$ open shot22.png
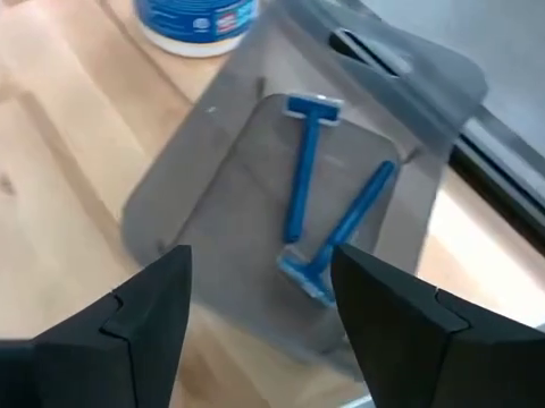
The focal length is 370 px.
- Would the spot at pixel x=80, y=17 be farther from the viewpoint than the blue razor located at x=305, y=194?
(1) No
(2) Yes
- 2
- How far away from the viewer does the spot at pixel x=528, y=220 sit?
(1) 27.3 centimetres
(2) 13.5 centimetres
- 1
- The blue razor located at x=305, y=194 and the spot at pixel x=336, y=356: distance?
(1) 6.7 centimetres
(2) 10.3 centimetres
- 2
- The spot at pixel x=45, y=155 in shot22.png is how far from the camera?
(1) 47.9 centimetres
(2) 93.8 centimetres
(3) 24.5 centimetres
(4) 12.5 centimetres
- 3
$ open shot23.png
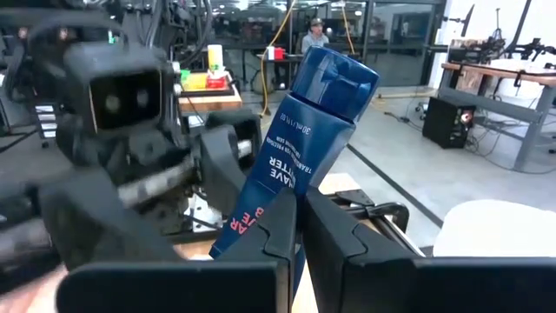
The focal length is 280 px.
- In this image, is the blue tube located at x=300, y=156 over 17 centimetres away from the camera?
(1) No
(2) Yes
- 1
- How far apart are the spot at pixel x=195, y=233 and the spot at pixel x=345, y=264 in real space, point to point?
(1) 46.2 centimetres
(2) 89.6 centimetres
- 1
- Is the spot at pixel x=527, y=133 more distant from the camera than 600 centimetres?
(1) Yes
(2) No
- 2
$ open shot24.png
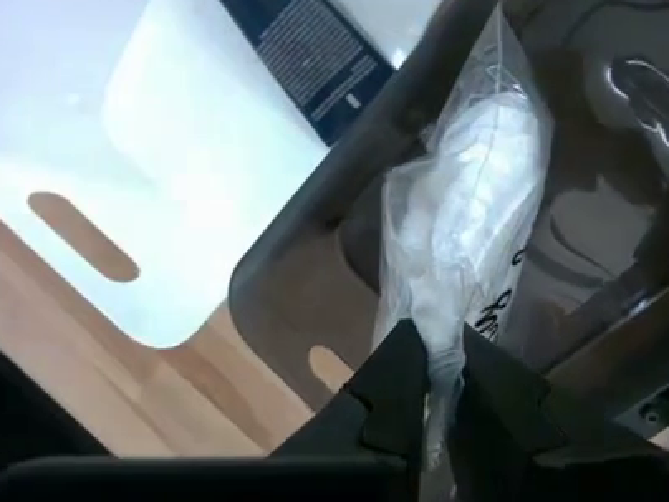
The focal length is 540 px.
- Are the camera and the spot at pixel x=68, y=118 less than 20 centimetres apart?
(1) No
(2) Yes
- 1
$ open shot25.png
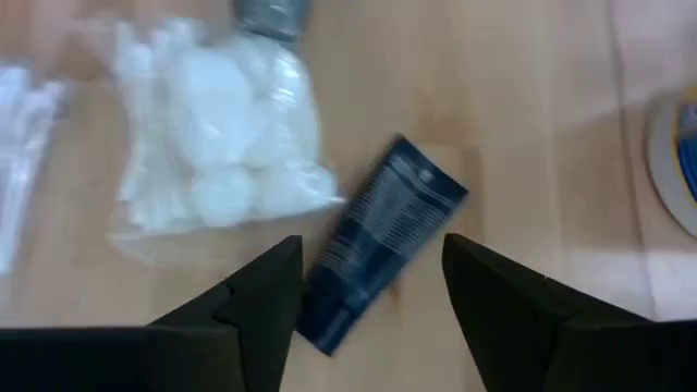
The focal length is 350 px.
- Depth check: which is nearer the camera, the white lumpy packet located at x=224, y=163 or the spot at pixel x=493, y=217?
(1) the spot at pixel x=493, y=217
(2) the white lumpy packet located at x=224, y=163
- 2
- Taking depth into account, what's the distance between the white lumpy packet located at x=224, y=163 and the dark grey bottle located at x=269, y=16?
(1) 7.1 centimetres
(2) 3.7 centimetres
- 1
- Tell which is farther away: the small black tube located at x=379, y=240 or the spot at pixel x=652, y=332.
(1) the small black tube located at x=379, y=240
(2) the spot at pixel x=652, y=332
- 1
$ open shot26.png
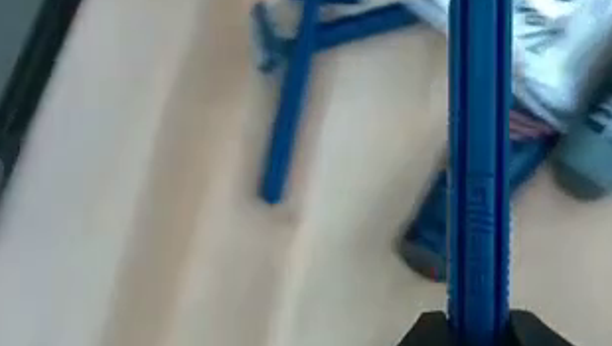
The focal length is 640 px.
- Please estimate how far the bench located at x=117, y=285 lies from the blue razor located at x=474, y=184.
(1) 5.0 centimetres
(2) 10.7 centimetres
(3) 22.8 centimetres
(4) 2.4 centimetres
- 3
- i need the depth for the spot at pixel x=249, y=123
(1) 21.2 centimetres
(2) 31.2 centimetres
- 2
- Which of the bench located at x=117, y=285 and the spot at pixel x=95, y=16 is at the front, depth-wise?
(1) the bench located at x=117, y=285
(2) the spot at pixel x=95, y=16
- 1
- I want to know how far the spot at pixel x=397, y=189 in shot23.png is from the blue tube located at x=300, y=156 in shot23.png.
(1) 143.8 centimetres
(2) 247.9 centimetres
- 2
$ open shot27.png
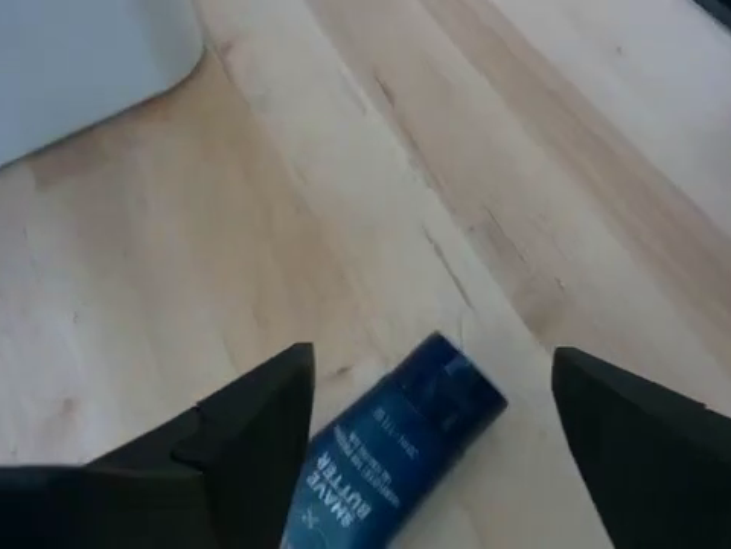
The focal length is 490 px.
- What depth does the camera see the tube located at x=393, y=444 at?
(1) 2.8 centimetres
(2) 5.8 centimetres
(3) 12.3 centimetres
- 3
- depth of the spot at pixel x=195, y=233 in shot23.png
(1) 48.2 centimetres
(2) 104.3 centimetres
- 1
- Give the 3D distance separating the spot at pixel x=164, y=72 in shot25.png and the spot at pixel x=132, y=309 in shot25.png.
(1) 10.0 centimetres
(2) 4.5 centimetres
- 1
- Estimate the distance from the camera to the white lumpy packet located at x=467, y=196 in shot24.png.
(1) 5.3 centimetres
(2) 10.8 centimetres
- 2
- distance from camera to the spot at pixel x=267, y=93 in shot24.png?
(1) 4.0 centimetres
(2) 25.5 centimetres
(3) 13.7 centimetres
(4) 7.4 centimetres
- 2
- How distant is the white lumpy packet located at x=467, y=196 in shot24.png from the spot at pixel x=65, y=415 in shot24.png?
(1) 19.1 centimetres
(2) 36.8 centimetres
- 2
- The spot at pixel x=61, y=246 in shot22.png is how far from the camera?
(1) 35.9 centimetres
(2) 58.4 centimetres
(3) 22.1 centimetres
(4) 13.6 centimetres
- 3
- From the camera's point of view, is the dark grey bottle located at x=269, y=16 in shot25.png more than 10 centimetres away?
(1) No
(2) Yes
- 2
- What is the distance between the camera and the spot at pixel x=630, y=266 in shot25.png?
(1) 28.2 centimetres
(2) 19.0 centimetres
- 2
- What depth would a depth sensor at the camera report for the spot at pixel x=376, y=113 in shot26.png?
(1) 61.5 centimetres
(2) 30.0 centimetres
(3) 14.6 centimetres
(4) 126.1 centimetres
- 2
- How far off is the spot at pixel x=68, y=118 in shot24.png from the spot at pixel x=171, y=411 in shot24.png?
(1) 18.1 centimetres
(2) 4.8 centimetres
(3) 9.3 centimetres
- 1
